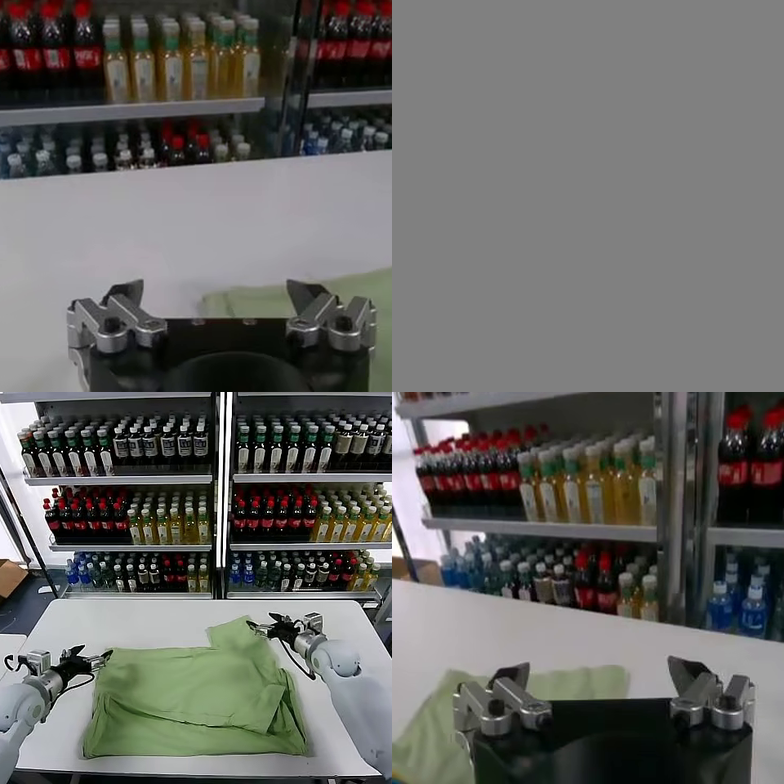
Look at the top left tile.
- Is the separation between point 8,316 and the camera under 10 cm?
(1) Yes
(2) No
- 2
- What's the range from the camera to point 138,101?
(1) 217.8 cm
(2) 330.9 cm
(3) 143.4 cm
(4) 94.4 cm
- 4
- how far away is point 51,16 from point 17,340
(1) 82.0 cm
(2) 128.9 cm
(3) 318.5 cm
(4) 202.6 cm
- 1
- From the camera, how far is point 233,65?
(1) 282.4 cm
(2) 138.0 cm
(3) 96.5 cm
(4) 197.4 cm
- 3
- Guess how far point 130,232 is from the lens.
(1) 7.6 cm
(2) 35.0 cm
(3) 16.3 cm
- 2
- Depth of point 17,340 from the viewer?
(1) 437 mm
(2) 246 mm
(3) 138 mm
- 2
